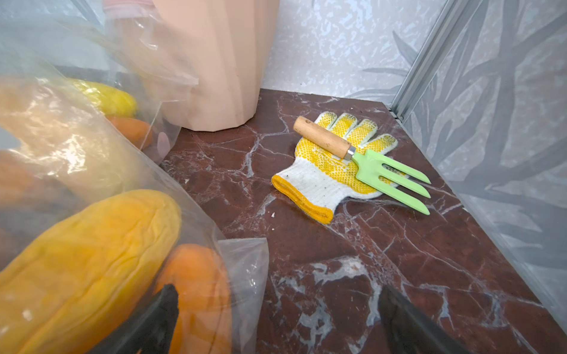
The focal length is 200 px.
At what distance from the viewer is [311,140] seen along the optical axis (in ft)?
0.93

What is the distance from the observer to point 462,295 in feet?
0.61

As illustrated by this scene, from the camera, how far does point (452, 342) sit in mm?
64

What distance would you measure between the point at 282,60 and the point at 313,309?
1.296 feet

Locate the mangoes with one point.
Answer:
[89,252]

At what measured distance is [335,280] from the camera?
174 mm

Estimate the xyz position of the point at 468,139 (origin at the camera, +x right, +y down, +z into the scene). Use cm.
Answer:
(30.3, -5.7, 34.2)

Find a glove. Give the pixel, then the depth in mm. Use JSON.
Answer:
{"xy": [321, 181], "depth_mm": 234}

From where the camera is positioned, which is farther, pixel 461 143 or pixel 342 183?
pixel 461 143

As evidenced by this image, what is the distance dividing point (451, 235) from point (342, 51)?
0.34 meters

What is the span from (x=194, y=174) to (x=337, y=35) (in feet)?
1.16

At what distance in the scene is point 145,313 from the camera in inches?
2.91

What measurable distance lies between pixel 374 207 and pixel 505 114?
0.24 m

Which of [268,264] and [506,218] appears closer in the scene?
[268,264]

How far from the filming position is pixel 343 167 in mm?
263

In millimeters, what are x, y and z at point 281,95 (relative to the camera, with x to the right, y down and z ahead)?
(-5, -147, 389)

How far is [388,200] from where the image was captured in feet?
0.81

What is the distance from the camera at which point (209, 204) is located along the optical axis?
0.20 m

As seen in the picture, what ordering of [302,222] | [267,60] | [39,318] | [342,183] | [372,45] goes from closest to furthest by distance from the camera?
[39,318] → [302,222] → [342,183] → [267,60] → [372,45]
